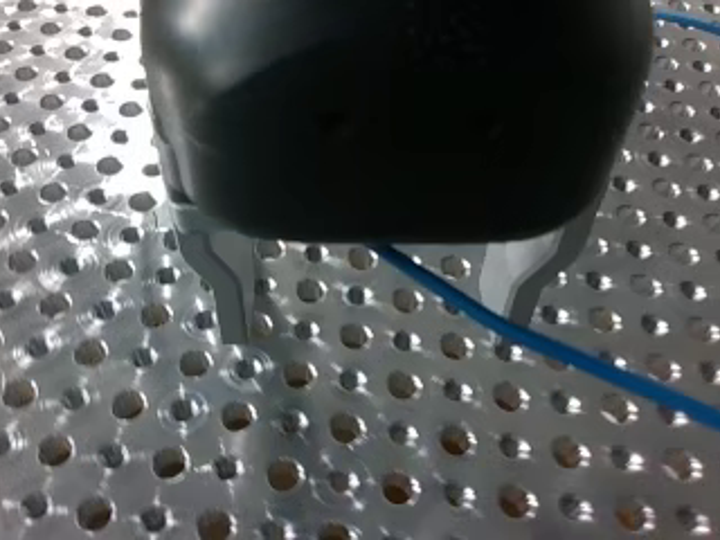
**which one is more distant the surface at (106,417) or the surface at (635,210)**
the surface at (635,210)

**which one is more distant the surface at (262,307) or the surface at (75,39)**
the surface at (75,39)

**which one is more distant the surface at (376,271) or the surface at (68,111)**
the surface at (68,111)

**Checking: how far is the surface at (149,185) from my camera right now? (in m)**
approximately 0.220 metres

